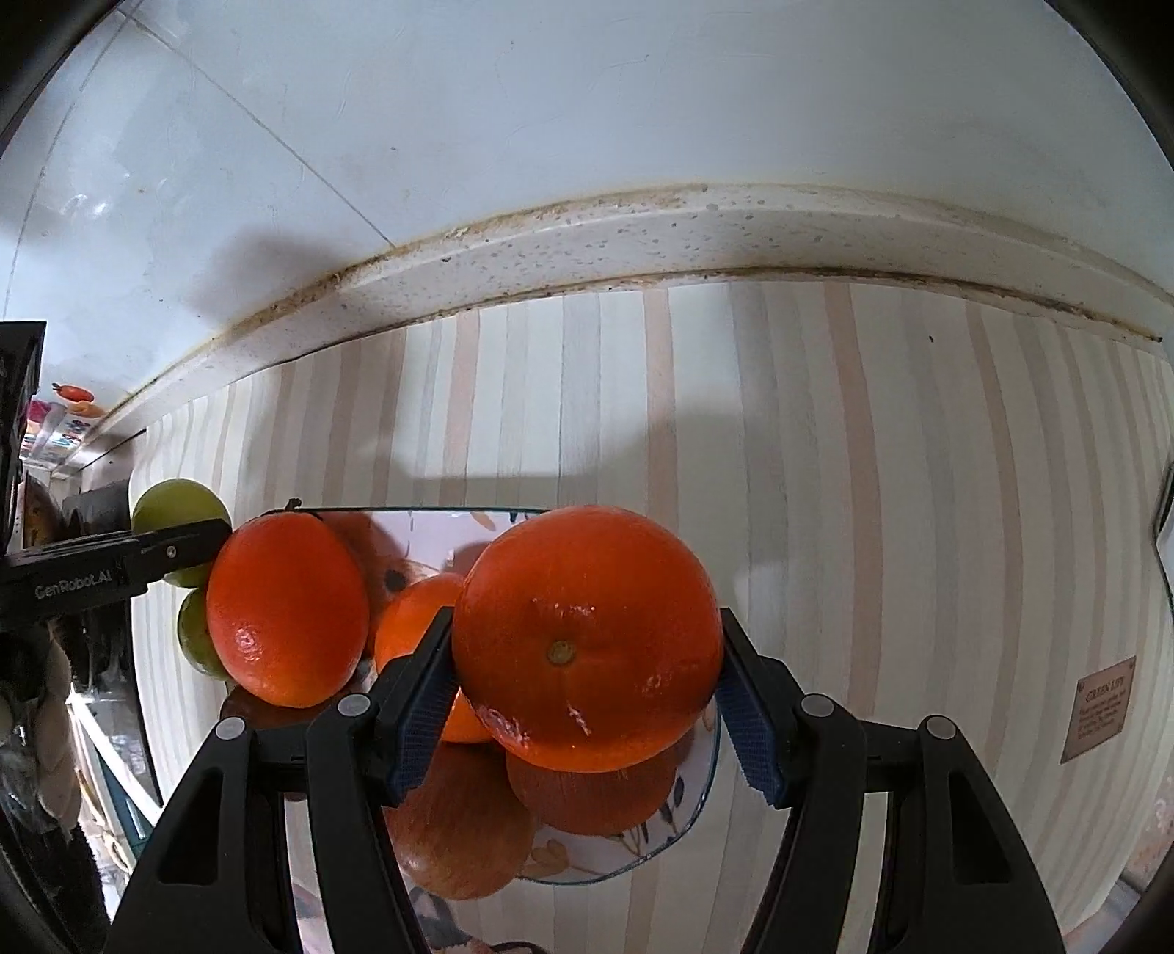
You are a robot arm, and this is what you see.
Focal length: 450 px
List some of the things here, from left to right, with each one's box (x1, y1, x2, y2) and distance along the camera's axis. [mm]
- white floral plate: [314, 509, 721, 885]; 189 mm
- brown round fruit: [384, 743, 536, 900]; 114 mm

